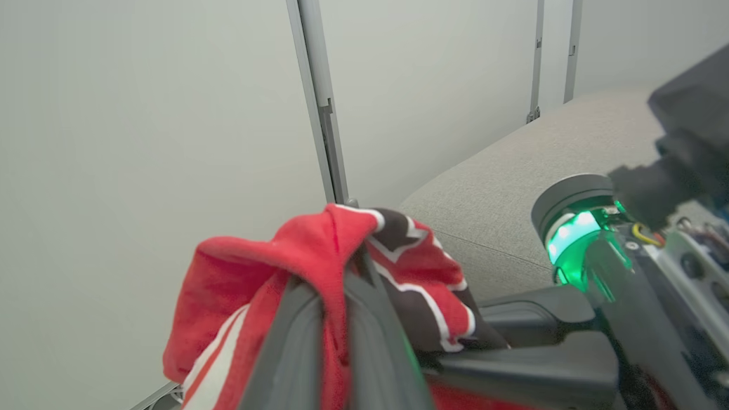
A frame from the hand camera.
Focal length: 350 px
Checking the spot at x=589, y=201 against the spot at x=8, y=109, the one with less depth is the spot at x=589, y=201.
Checking the spot at x=112, y=389 against the spot at x=108, y=22, the one with less depth is the spot at x=108, y=22.
Checking the spot at x=698, y=107 against the spot at x=50, y=135, the one with less depth is the spot at x=698, y=107.
